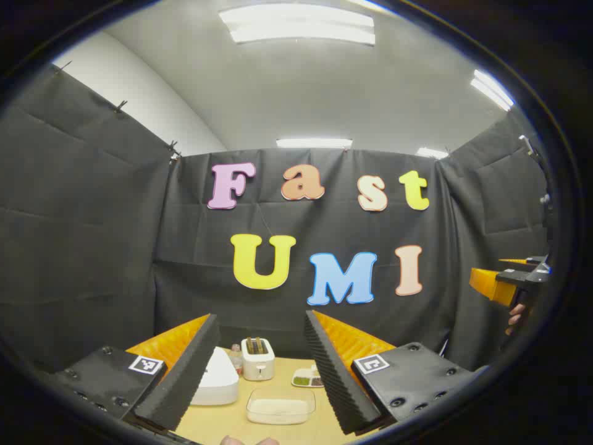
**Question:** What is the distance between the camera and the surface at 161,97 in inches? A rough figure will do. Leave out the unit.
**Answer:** 59

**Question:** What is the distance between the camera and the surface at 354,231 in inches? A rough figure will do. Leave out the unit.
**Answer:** 44

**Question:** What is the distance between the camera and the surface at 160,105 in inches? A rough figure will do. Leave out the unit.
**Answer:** 59

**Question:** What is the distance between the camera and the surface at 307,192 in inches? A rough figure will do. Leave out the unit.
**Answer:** 47

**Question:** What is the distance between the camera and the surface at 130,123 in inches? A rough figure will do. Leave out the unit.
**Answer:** 29

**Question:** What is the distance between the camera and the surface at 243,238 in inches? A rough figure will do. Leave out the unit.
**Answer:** 44

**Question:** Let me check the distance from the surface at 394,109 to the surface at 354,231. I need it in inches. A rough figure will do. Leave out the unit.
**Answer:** 83

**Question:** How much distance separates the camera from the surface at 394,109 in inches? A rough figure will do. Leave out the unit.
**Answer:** 75

